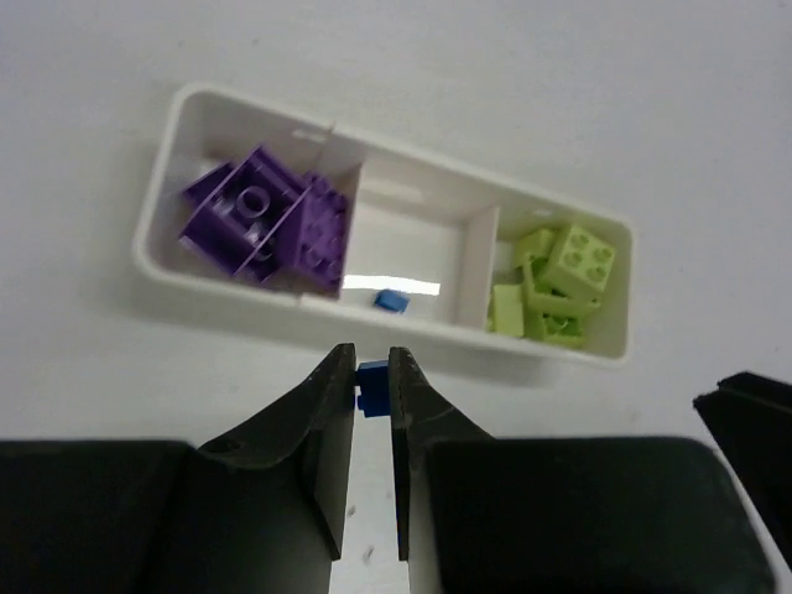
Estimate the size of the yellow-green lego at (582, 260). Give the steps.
Real size ~ 4.0 cm
Edge pixels: (567, 295), (594, 236)
Size in the image = sqrt((594 - 567)**2 + (295 - 236)**2) = 65 px
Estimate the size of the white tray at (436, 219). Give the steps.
Real size ~ 27.2 cm
Edge pixels: (150, 183), (628, 327)
Size in the image = sqrt((628 - 150)**2 + (327 - 183)**2) = 499 px
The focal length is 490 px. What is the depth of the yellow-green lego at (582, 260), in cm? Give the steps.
Depth = focal length * real size / size in the image = 490 * 4.0 / 65 = 30.2 cm
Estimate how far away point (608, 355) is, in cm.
29.5
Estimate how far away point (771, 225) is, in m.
0.448
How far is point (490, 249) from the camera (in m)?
0.292
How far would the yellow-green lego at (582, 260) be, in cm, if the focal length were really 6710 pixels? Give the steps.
Depth = focal length * real size / size in the image = 6710 * 4.0 / 65 = 412.9 cm
